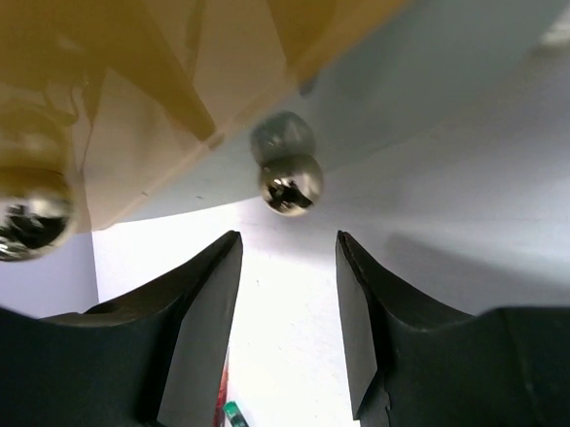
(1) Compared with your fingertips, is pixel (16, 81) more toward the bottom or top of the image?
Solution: top
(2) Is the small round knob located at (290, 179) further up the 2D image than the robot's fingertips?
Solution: yes
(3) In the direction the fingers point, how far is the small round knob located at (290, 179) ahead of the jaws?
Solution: 8mm
